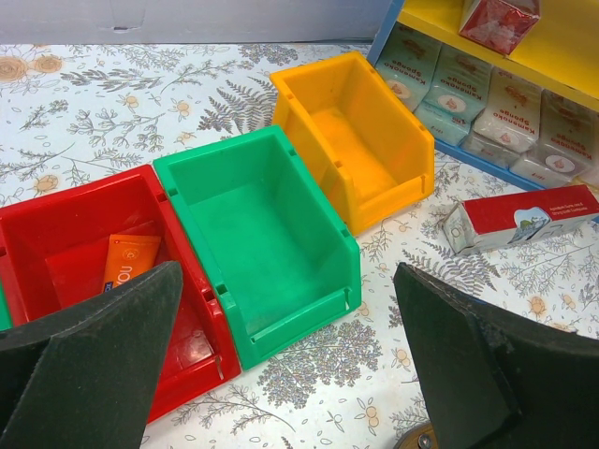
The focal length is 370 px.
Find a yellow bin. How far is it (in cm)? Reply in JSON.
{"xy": [356, 140], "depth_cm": 45.6}
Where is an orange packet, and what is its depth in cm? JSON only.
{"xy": [129, 262], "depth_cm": 32.1}
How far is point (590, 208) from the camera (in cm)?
42.4
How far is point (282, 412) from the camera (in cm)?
30.9
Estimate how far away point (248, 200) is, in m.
0.39
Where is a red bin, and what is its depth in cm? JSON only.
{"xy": [75, 248], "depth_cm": 32.8}
